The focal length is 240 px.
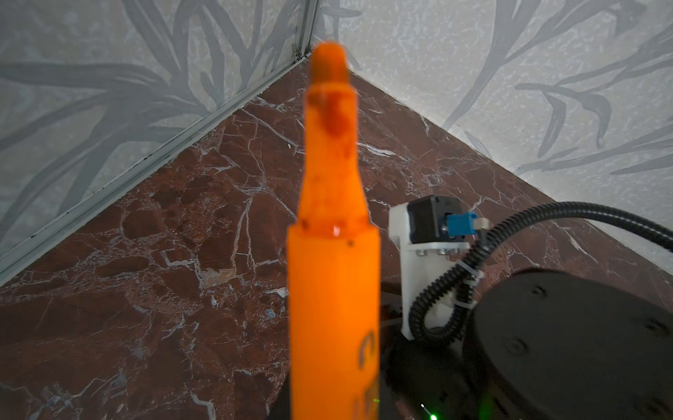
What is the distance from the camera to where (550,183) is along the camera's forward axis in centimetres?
56.6

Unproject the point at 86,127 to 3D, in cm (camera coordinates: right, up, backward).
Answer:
(-26.8, 8.2, -25.4)

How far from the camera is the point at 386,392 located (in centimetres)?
7.2

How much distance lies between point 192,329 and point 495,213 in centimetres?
50.6

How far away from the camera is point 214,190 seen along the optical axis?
292 mm

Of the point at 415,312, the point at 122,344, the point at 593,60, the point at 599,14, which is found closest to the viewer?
the point at 415,312

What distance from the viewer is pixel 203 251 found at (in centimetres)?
25.4

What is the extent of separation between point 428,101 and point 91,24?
56.4 centimetres

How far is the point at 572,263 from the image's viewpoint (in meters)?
0.451

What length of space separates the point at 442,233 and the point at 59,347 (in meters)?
0.306

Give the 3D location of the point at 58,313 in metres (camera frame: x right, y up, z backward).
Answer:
(-0.230, -0.081, -0.196)

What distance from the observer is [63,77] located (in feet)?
0.717

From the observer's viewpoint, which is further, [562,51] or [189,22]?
[562,51]

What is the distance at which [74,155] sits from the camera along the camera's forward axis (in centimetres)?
25.6

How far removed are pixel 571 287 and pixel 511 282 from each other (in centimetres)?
1.9

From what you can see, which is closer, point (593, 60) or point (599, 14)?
point (599, 14)

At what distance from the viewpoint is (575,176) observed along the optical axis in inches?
21.19
